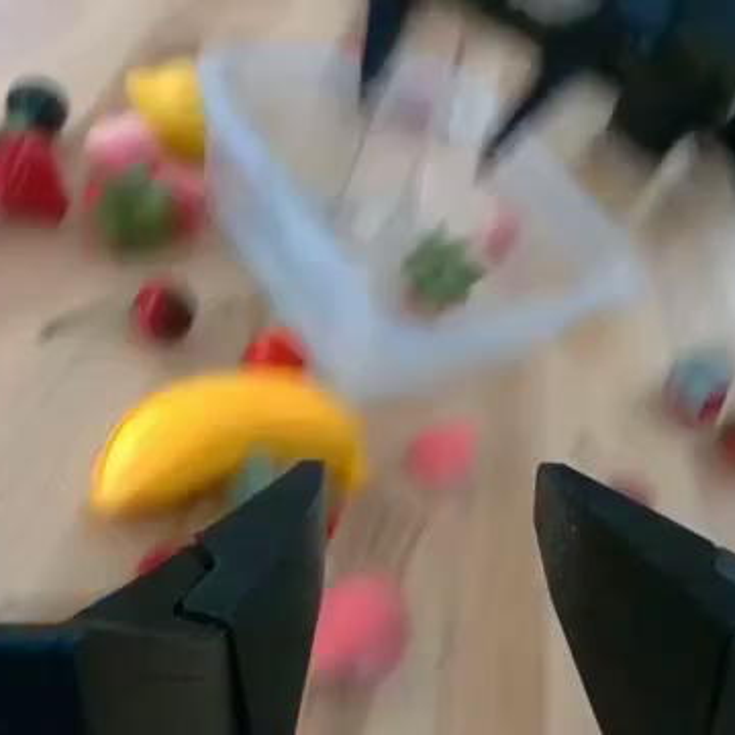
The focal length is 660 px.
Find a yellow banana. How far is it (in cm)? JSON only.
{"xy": [225, 415], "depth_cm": 20.8}
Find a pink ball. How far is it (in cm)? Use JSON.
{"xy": [360, 635], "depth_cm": 20.2}
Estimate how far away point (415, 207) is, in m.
0.34
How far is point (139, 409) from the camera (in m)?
0.20
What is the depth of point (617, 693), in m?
0.08
